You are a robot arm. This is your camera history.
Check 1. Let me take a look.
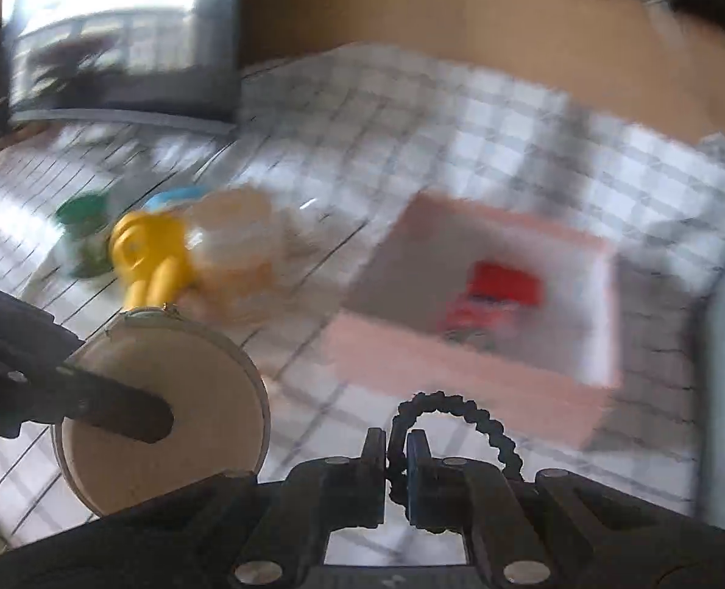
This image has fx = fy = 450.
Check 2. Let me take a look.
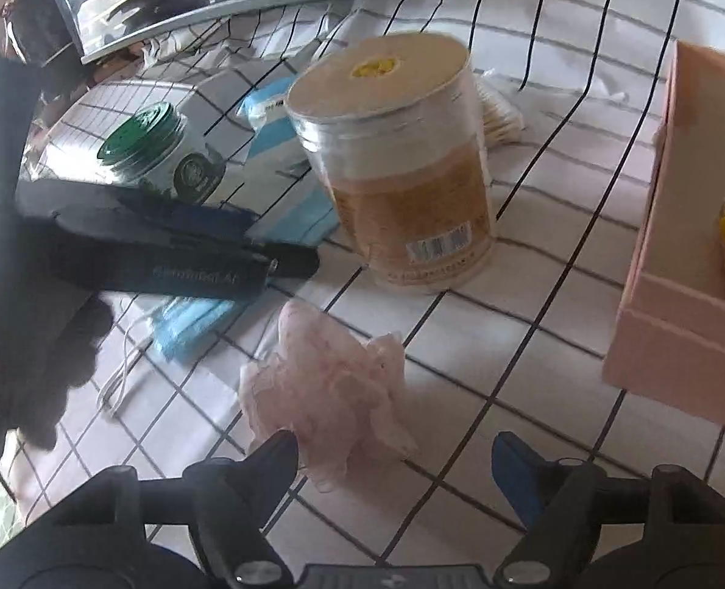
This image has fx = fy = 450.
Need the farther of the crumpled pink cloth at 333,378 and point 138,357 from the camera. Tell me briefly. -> Point 138,357 is further away.
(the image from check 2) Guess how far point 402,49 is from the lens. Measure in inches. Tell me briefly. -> It's about 7 inches away.
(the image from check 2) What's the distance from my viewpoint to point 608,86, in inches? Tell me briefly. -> About 11 inches.
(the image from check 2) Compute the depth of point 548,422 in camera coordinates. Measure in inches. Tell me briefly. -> About 7 inches.
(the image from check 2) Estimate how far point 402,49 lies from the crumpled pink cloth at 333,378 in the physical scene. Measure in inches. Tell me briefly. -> It's about 5 inches.
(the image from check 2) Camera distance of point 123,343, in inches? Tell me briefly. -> It's about 11 inches away.
